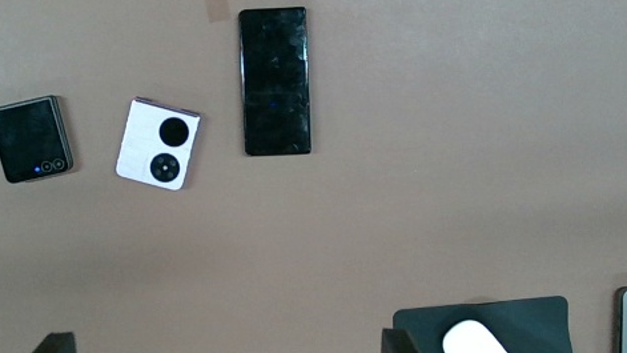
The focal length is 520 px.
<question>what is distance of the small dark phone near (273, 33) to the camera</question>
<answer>548 millimeters</answer>
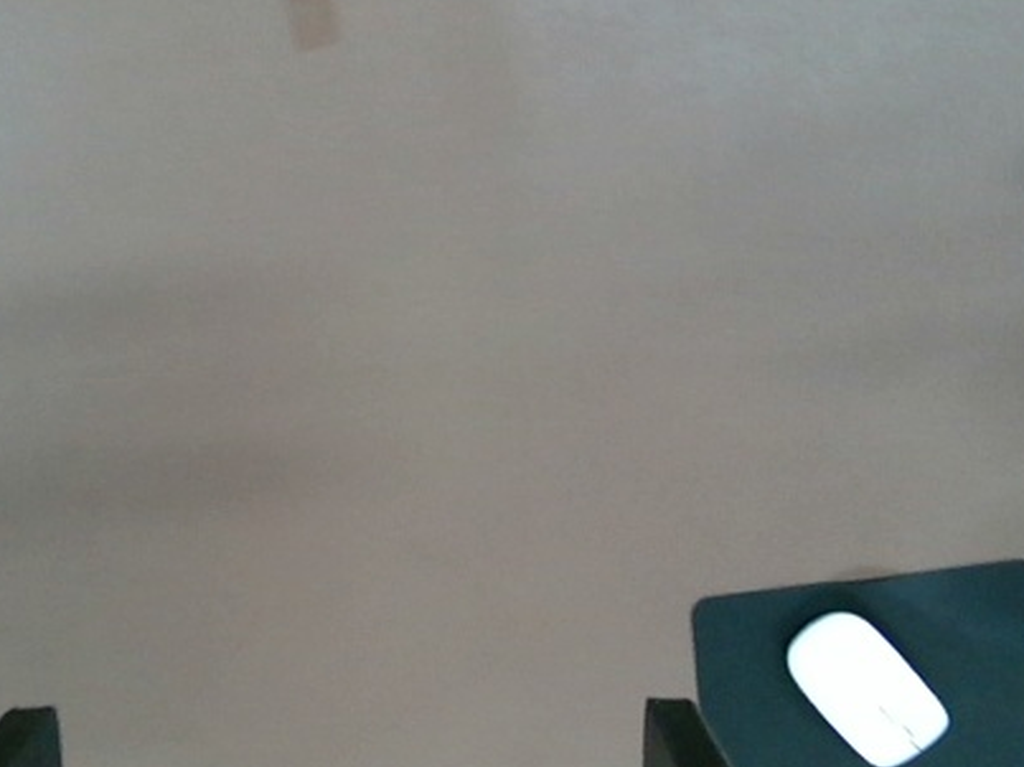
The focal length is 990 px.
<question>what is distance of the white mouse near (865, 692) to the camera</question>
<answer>574 millimeters</answer>
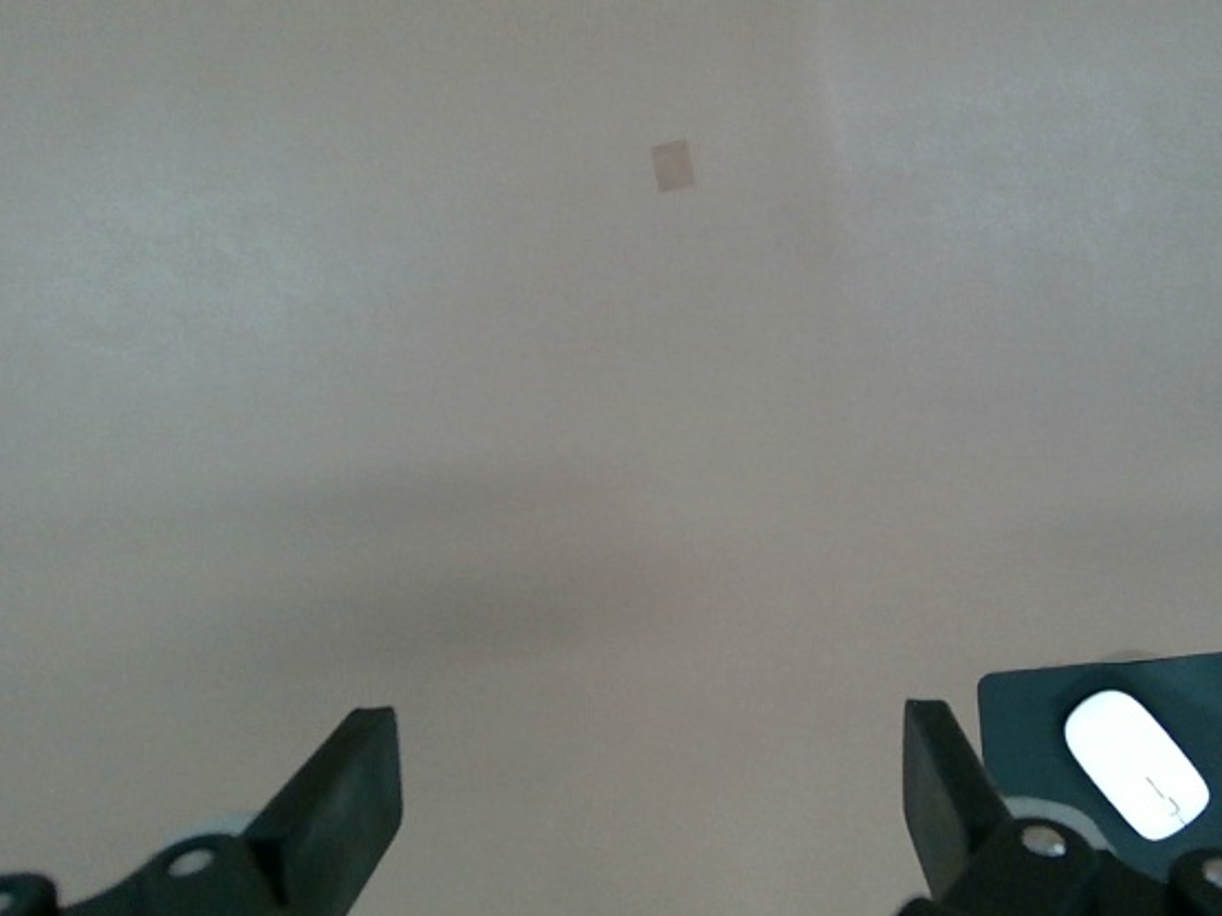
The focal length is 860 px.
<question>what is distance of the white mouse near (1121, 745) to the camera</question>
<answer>556 millimeters</answer>
